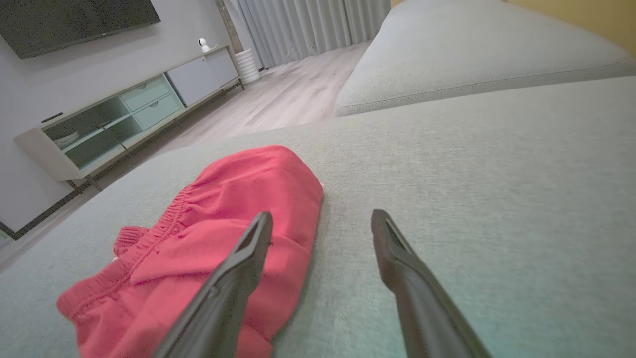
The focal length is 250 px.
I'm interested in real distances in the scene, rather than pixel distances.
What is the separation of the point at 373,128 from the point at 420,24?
2.735 feet

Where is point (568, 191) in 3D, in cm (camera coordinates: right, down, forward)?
(15.8, -0.5, 14.8)

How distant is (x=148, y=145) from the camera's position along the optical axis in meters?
2.169

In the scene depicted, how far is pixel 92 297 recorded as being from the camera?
0.155m

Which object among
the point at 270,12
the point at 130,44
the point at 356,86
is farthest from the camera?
the point at 270,12

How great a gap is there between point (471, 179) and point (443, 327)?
15.3 cm

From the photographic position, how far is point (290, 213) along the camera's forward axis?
159 mm

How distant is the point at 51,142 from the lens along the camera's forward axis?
4.469 ft

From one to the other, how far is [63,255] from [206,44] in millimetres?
2980

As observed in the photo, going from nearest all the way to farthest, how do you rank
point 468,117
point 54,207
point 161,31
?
point 468,117
point 54,207
point 161,31

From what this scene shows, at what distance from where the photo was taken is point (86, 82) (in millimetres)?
1759

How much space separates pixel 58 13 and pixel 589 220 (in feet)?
8.930

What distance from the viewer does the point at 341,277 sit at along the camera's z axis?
153 mm

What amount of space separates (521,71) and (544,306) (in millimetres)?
464

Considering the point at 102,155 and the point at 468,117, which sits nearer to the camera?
the point at 468,117

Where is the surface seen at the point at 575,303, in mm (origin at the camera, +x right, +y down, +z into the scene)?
(118, 48, 107)

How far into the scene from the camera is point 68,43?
160.5 cm

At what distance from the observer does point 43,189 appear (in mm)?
1561

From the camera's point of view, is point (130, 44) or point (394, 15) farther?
point (130, 44)

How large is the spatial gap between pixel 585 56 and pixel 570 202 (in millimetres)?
443

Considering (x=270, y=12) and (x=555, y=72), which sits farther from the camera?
(x=270, y=12)

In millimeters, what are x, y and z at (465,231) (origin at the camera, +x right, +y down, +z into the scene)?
(90, 20, 149)

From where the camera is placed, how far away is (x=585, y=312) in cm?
10.3
